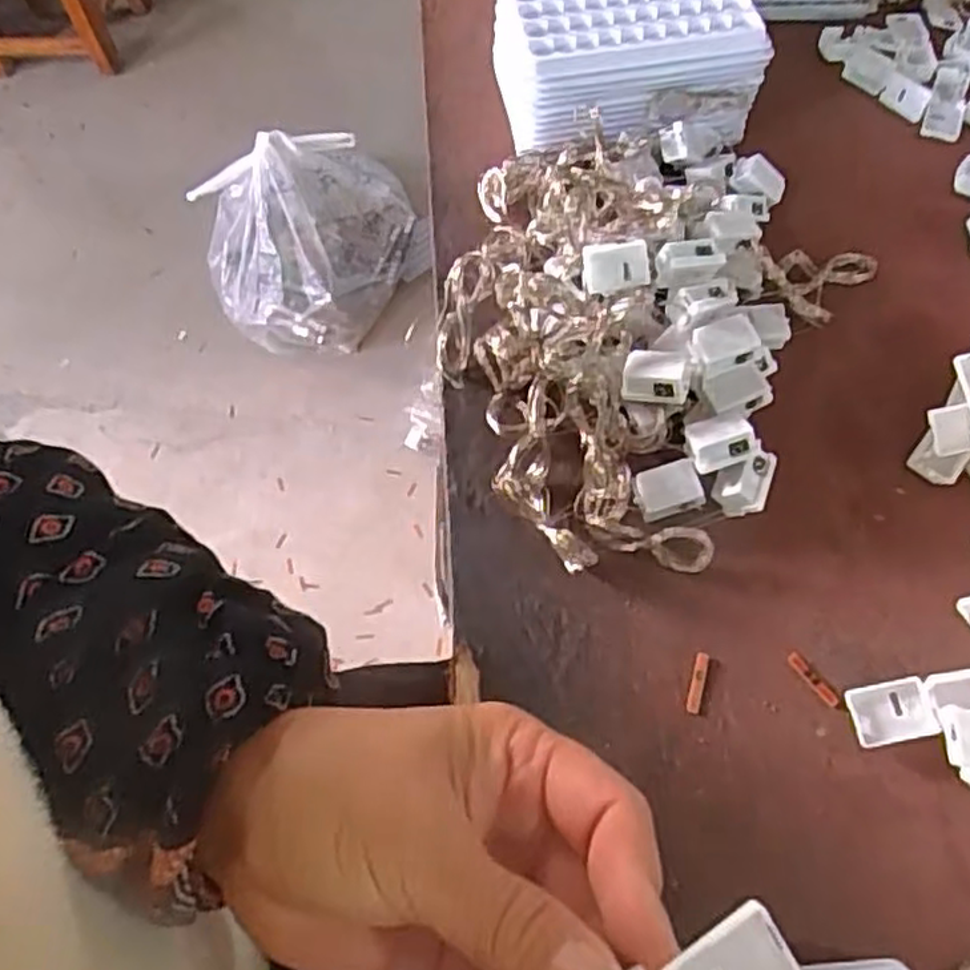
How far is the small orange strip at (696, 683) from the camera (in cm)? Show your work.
Opposite edges: (704, 652), (692, 715)
Real size: about 2.4 cm
Size in the image = sqrt((704 - 692)^2 + (715 - 652)^2) = 64 px
Focal length: about 840 px
Distance from the camera = focal length * real size / size in the image = 840 * 2.4 / 64 = 31.5 cm
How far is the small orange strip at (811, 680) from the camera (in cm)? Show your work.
Opposite edges: (789, 654), (839, 708)
Real size: about 2.8 cm
Size in the image = sqrt((839 - 789)^2 + (708 - 654)^2) = 74 px
Distance from the camera = focal length * real size / size in the image = 840 * 2.8 / 74 = 31.8 cm
